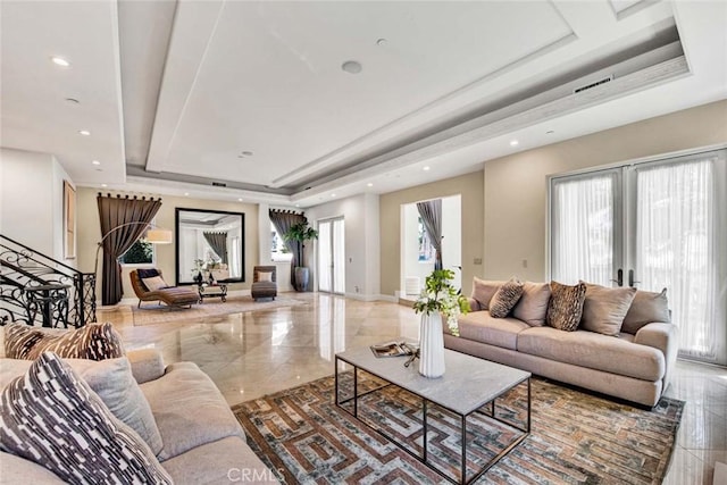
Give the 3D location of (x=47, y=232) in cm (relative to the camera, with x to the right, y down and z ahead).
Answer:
(-464, -15, 462)

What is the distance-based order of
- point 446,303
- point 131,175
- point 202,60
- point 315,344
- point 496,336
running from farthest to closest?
1. point 131,175
2. point 315,344
3. point 496,336
4. point 202,60
5. point 446,303

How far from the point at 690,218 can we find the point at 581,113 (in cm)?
166

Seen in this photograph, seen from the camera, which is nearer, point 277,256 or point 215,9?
point 215,9

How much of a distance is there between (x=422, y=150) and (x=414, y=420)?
12.9 feet

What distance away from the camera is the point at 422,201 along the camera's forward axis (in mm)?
7121

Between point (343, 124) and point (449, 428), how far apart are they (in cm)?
374

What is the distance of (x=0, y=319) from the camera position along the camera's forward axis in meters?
3.29

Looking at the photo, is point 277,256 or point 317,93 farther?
point 277,256

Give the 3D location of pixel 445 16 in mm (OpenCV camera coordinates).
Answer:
(614, -1687, 2348)

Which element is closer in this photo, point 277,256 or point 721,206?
point 721,206

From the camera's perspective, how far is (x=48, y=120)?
3465 mm

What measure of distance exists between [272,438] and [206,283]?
6.76m

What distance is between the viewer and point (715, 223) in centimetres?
329

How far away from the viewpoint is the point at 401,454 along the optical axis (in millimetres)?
1979

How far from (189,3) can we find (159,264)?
7.29 meters

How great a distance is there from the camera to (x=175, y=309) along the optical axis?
6738mm

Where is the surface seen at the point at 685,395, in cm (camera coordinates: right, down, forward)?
(280, 133, 273)

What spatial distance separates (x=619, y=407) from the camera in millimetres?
2572

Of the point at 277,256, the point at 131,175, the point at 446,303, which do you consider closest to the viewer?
the point at 446,303

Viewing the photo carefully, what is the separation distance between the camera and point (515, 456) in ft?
6.46

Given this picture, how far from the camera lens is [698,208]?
3.39 m

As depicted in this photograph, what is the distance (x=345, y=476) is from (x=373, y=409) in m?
0.77
